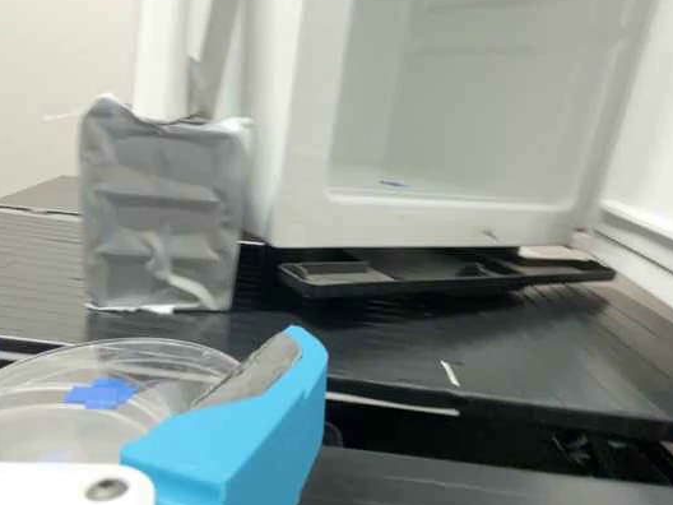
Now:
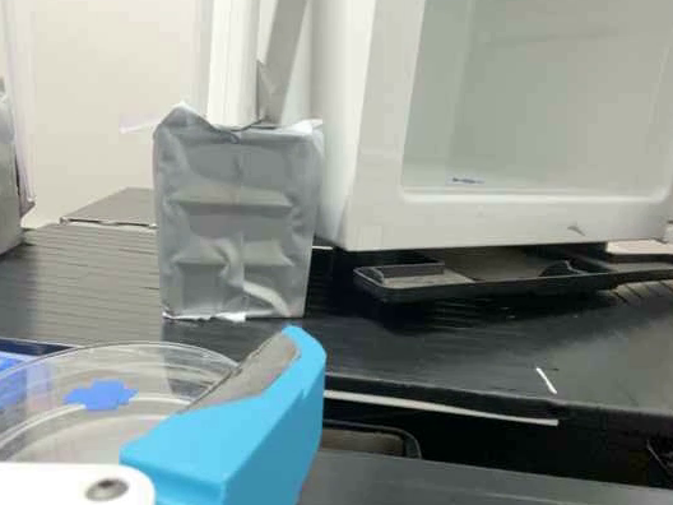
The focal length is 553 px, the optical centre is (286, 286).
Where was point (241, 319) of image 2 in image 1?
[167, 311]
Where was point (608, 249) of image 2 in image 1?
[520, 253]
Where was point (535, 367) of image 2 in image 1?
[442, 361]
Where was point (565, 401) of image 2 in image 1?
[464, 392]
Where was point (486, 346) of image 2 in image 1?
[400, 341]
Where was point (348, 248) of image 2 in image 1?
[275, 244]
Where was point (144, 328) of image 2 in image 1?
[69, 319]
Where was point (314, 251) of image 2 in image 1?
[242, 247]
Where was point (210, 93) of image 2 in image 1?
[138, 85]
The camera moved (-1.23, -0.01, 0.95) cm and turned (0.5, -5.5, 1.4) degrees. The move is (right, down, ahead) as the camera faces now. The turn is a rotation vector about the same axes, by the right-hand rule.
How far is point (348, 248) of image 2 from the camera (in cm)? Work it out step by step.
In image 1: (275, 244)
Lens distortion: small
Without the rotation = (275, 244) rotated by (-0.5, 5.5, -1.4) degrees = (327, 248)
Parallax in x = 327 - 348 = -21 px
Pixels from centre = 327 - 286 = 41 px
Depth = (focal length · move right - pixels from centre · move ahead) / parallax = (553 · (-1.23) - 41 · 0.95) / (-21) = (-680.19 - 38.95) / (-21) = -719.14 / (-21) = 34.2 cm
